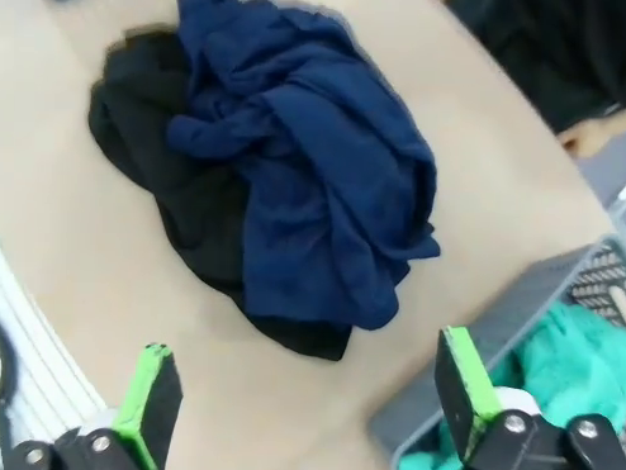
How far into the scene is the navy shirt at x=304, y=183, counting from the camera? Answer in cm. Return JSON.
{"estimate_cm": 38.6}
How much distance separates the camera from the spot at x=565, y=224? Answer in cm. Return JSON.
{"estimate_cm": 50.1}
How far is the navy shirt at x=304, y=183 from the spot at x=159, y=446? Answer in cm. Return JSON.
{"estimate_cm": 29.8}
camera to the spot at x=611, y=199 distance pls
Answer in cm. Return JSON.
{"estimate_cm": 156.5}
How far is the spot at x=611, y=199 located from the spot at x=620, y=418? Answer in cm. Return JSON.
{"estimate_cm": 160.7}
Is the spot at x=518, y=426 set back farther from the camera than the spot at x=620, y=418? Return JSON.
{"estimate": false}
